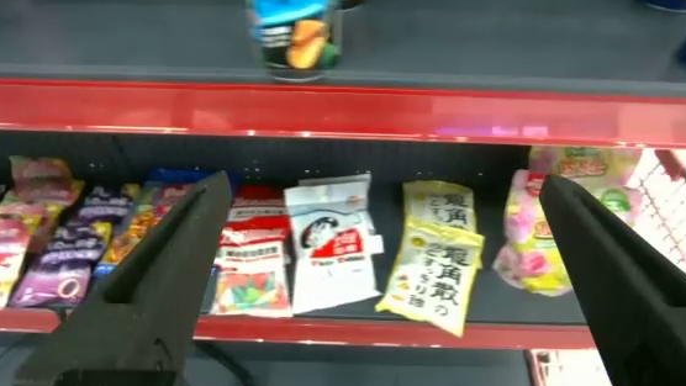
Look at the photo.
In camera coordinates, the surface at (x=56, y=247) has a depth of 27.9 in.
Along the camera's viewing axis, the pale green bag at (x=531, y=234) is 23.2 in out.
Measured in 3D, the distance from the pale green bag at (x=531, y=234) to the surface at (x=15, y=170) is 38.0 in.
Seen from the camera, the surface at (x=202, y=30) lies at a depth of 14.7 in.
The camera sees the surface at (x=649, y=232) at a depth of 24.0 in.
